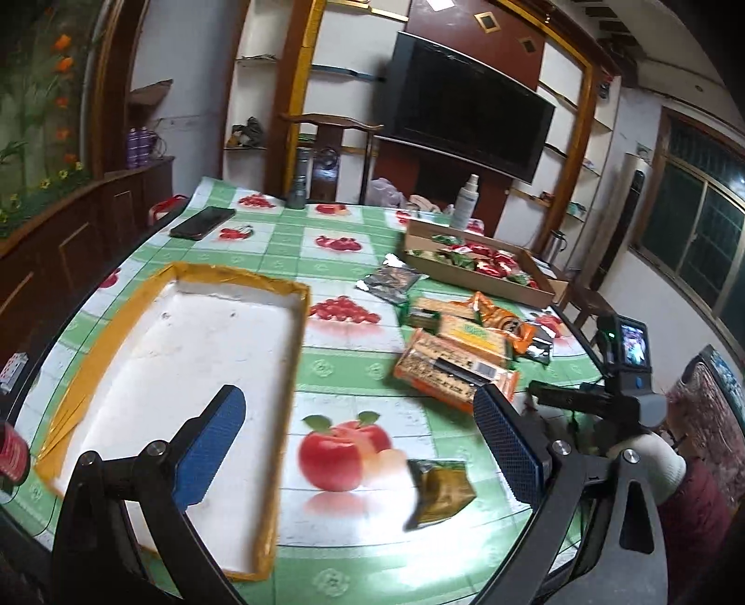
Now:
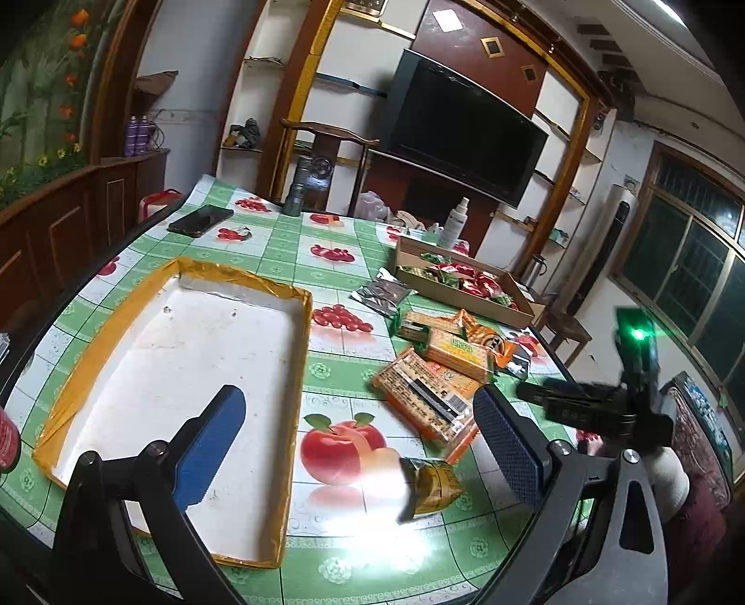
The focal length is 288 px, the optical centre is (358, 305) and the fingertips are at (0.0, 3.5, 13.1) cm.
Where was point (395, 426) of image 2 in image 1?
[403, 424]
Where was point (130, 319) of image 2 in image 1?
[127, 329]
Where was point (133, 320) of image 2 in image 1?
[130, 329]
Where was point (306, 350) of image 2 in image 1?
[302, 348]
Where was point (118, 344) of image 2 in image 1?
[116, 354]
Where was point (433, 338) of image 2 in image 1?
[444, 325]
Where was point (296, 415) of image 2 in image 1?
[290, 419]
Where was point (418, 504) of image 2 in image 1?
[424, 512]
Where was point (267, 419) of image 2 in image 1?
[264, 422]
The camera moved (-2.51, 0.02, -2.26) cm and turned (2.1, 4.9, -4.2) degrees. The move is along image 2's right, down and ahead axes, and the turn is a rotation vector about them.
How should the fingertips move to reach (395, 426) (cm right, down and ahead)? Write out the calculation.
Match in image 1: (403, 424)
Lens distortion: small
Without the rotation = (403, 424) rotated by (-2.1, -4.9, 4.2) degrees = (369, 438)
Shift in x = 369 - 395 = -26 px
Pixels from centre = 369 - 358 = 11 px
Depth = (focal length * move right - pixels from centre * move ahead) / shift = (288 * (-2.51) - 11 * (-2.26)) / (-26) = (-722.88 - (-24.86)) / (-26) = -698.02 / (-26) = 26.8 cm
Right of the camera: about 3.7 cm
Down from the camera: about 12.0 cm
From the fingertips = (right, down, depth) - fingertips = (3.7, 12.0, 26.8) - (0.0, 3.5, 13.1) = (3.7, 8.5, 13.7) cm
Between the fingers? no
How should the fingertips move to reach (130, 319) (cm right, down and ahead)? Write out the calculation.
Match in image 1: (127, 329)
Lens distortion: too large to triangulate
Estimated depth: about 22.3 cm
Right of the camera: about -23.0 cm
Down from the camera: about 1.4 cm
From the fingertips = (right, down, depth) - fingertips = (-23.0, 1.4, 22.3) - (0.0, 3.5, 13.1) = (-23.0, -2.1, 9.2) cm
Between the fingers? no
